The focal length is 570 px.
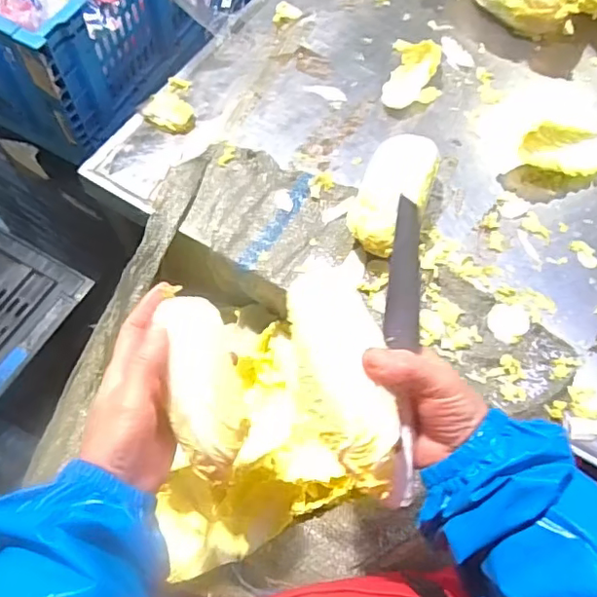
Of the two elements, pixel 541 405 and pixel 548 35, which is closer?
pixel 541 405

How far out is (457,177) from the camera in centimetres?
66.5

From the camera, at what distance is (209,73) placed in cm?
71.7

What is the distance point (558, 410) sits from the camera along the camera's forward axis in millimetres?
535

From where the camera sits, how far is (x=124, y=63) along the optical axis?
2.310 ft

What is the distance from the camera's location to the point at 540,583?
0.317 metres

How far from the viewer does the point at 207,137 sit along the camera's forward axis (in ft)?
2.224

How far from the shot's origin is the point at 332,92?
0.706m

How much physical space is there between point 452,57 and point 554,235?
0.277 metres

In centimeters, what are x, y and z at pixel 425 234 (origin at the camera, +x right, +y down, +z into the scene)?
(13.9, -7.1, 62.1)

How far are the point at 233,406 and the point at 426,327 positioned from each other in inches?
10.02

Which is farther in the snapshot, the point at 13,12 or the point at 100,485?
the point at 13,12

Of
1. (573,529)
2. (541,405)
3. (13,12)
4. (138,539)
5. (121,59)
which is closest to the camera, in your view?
(573,529)

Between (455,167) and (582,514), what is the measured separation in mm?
447

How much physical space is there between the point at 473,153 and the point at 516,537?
1.547ft

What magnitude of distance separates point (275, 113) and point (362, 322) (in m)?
0.402

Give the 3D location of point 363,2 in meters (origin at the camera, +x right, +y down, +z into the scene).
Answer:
(0.089, -0.405, 0.771)

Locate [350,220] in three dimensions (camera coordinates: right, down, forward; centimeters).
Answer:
(5.5, -8.3, 60.0)

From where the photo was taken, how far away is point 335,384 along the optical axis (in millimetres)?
352

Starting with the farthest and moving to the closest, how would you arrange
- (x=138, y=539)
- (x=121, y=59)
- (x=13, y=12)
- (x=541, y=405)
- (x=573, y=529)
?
(x=121, y=59), (x=13, y=12), (x=541, y=405), (x=138, y=539), (x=573, y=529)

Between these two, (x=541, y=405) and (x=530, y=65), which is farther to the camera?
(x=530, y=65)

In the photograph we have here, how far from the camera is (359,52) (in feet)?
2.429

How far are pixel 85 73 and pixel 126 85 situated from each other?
89 millimetres
